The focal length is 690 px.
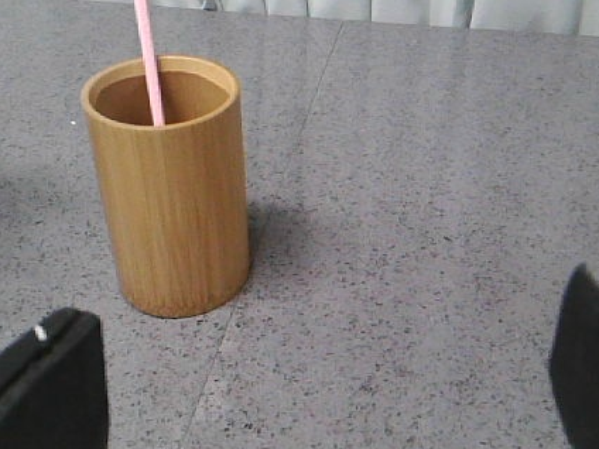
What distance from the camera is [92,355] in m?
0.114

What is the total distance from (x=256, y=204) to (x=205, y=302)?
0.108m

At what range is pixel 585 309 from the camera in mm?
106

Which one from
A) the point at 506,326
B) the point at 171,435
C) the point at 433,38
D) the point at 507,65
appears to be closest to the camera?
the point at 171,435

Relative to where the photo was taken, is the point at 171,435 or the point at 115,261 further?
the point at 115,261

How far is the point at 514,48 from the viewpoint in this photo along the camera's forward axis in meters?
0.696

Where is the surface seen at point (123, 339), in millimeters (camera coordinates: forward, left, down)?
(402, 99, 64)

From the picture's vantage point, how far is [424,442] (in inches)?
13.73

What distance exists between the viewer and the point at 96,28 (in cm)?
74.1

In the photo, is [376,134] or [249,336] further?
[376,134]

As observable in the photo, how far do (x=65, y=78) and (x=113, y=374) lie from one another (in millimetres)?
368

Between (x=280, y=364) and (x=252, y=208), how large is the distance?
14.0cm

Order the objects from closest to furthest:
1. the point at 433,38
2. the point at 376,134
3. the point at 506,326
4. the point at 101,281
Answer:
the point at 506,326, the point at 101,281, the point at 376,134, the point at 433,38

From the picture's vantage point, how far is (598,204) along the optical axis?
0.494 metres

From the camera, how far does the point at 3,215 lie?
490 millimetres

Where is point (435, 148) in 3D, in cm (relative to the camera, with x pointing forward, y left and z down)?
(55.2, -10.9, -6.0)

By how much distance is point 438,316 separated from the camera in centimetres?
41.2

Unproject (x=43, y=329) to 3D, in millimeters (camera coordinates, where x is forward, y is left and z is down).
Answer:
(105, 38, 15)

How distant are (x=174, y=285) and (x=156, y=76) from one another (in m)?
0.117

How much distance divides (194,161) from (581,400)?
265 millimetres

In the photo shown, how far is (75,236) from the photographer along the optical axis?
47.2 centimetres

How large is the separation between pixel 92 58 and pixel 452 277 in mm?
437

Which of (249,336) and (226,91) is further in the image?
(249,336)
